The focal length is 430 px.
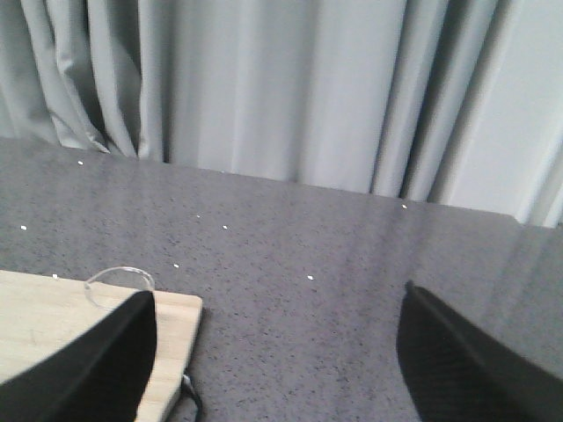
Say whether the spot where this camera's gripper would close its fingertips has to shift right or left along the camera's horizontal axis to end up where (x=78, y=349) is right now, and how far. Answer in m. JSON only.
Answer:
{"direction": "left", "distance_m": 0.040}

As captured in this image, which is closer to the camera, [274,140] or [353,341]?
[353,341]

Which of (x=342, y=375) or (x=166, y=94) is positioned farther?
(x=166, y=94)

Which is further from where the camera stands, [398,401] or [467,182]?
[467,182]

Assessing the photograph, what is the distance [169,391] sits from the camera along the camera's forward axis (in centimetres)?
32.6

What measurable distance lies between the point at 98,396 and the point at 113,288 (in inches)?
14.14

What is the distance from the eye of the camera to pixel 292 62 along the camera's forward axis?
63.8 centimetres

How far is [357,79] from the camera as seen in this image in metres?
0.638

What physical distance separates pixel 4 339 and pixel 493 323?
0.470m

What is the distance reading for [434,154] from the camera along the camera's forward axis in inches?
27.19

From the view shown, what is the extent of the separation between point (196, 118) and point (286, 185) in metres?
0.183

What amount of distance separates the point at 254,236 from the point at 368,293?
0.161 meters

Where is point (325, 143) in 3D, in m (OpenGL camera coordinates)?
(0.067, 0.094, -0.698)

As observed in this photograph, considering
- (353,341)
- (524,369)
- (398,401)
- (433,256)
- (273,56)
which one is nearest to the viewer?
(524,369)

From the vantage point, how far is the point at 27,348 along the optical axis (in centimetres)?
34.2

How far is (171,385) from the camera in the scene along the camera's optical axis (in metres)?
0.331

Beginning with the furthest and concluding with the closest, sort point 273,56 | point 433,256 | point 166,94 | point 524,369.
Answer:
1. point 166,94
2. point 273,56
3. point 433,256
4. point 524,369

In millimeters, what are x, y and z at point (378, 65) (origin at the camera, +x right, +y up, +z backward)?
(135, 195, -619)

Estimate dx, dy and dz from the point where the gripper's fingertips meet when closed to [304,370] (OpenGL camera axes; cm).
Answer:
(1.7, -11.8, -26.5)

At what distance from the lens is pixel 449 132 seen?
2.223ft

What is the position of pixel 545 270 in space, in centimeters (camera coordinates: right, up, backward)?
(35.4, -9.3, -58.9)

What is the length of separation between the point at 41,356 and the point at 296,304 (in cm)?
23.3

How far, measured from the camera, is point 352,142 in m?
0.683

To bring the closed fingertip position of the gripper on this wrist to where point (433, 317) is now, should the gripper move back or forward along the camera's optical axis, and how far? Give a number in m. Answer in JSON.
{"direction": "back", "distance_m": 0.021}

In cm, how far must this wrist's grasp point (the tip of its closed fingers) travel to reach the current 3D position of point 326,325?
33.4

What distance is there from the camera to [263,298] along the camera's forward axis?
45.7 cm

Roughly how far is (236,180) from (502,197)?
43.7cm
